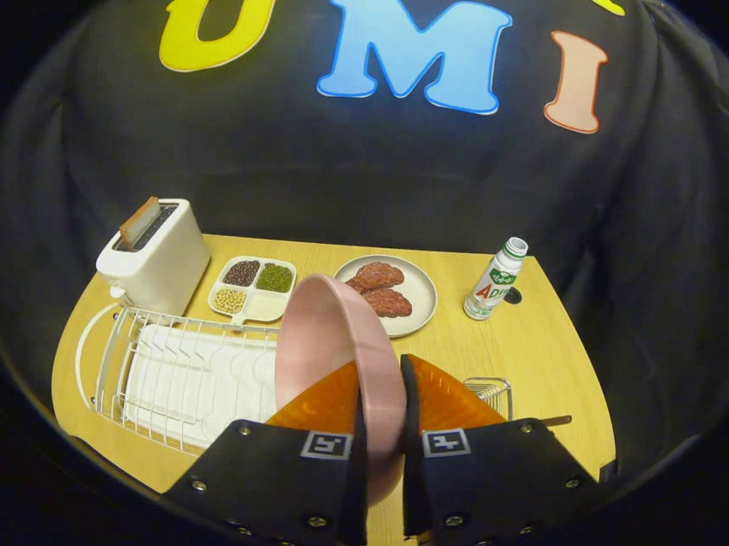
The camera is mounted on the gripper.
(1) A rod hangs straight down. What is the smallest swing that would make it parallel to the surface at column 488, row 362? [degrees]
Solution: 90
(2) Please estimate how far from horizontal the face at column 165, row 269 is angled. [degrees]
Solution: 86
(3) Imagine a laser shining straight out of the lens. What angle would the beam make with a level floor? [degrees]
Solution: 45
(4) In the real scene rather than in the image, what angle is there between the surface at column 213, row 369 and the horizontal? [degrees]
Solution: 1
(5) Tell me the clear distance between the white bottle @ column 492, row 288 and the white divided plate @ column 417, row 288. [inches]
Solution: 2.0
